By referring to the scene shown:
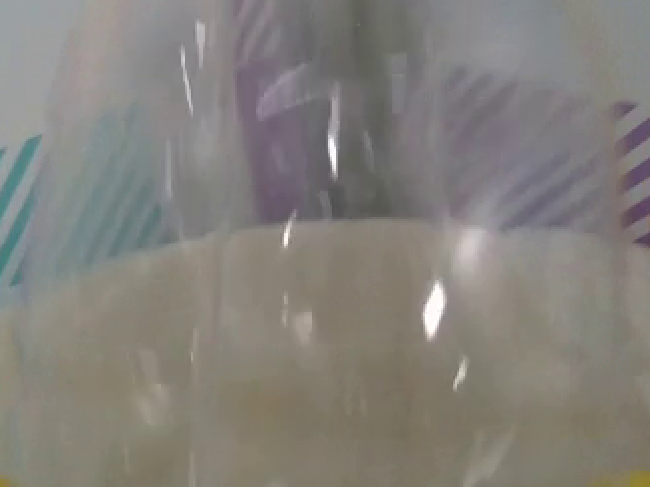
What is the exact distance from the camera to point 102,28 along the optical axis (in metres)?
0.253

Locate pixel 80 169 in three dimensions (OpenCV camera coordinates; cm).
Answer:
(-8.1, -2.4, 25.3)

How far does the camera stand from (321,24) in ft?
0.838

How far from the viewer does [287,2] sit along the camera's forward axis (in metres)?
0.255

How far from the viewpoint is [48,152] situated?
253mm

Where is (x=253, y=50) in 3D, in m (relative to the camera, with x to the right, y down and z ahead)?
(-0.024, -0.064, 0.257)

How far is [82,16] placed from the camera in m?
0.246

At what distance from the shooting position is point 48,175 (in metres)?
0.254

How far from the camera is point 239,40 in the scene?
25.7 cm

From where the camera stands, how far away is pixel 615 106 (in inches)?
8.83

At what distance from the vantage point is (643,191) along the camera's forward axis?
228 millimetres
